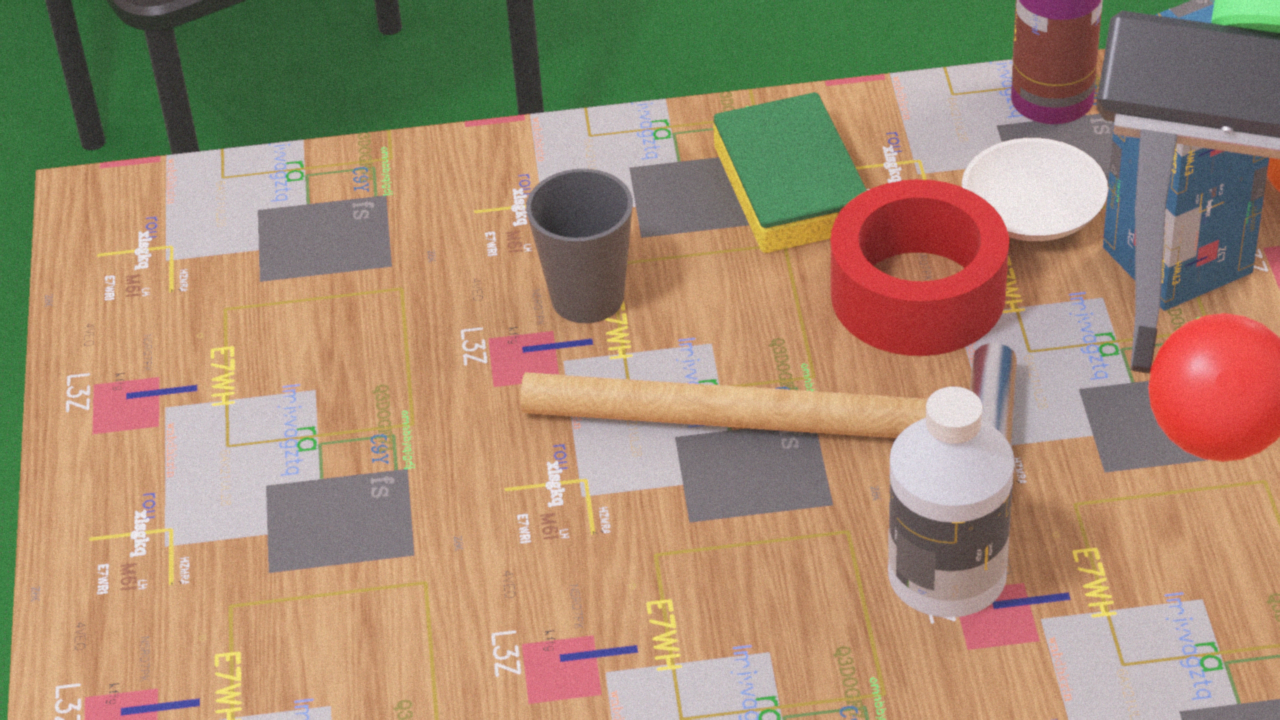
Q1. How far away from the viewer does point column 1121, row 264 sit? Answer in feet. Just the number.
A1. 5.9

Q2. how far away is the sponge seen at column 787, row 169 from the bowl seen at column 1038, row 187
Answer in feet. Just the number.
A2. 0.5

Q3. Verify: the sponge seen at column 787, row 169 has smaller depth from the camera than the bottle seen at column 950, row 508.
A3. No

Q4. depth of the hammer seen at column 767, row 402
Answer in feet. Just the number.
A4. 5.6

Q5. In three-dimensional space, how far apart are the hammer seen at column 767, row 402 and the bottle seen at column 950, row 508? Answer in feet. Just the number.
A5. 0.6

Q6. Given 2.9 ft, is point column 642, row 469 nearer the camera than that?
A6. No

Q7. what is distance of the bowl seen at column 1038, row 187 to the camera
Answer in feet. Just the number.
A7. 6.1

